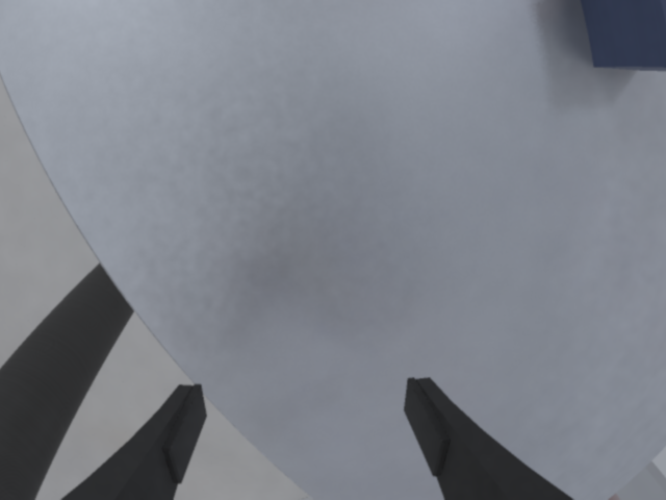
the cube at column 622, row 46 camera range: 2.8 inches
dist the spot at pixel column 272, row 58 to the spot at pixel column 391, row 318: 3.2 inches
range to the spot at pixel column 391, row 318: 4.2 inches
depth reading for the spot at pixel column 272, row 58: 2.9 inches
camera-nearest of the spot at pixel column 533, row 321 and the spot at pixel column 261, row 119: The spot at pixel column 261, row 119
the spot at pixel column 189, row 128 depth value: 3.0 inches
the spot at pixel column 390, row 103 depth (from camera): 3.3 inches
